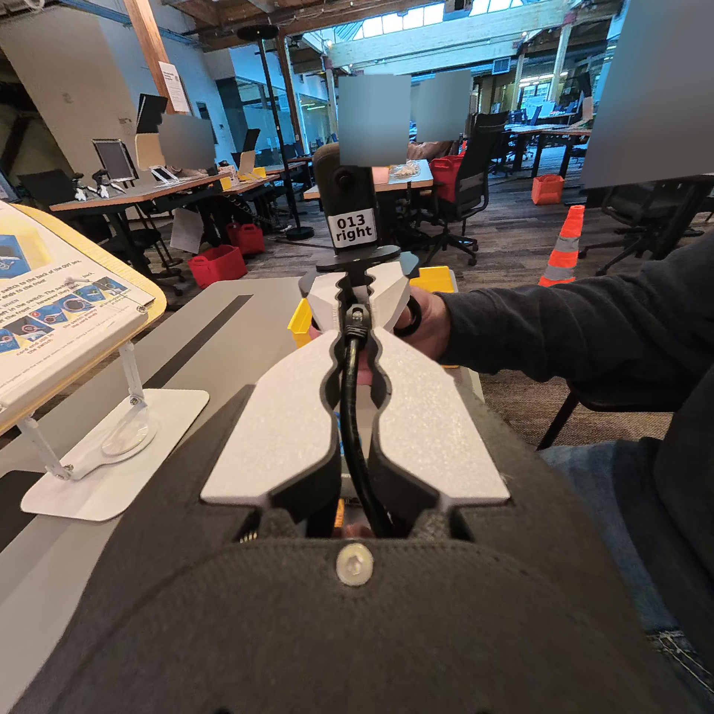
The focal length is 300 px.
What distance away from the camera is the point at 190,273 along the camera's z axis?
329.3 centimetres

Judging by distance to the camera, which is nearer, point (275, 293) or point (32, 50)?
point (275, 293)

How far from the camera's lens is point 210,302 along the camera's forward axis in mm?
858

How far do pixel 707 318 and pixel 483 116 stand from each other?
2.399m

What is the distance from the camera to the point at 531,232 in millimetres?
3151

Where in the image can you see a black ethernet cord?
(353, 394)

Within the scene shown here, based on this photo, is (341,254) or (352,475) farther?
(341,254)

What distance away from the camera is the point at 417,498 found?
66 mm

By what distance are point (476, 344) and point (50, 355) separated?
0.471 meters

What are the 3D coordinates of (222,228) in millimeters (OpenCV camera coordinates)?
(-1499, -1432, 3339)

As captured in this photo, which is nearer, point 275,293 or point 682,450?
point 682,450

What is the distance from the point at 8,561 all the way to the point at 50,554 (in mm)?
48

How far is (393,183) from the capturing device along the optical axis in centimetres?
171.1

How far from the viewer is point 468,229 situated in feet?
11.423

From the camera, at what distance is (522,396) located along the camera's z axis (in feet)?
4.455

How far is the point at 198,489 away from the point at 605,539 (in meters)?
0.410

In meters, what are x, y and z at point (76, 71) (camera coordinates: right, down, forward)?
(-4.547, -4.625, 4.848)

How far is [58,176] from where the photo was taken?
7.270ft

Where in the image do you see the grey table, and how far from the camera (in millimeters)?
(216, 328), 730 millimeters

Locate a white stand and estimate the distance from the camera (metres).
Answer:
(132,376), 0.475 metres
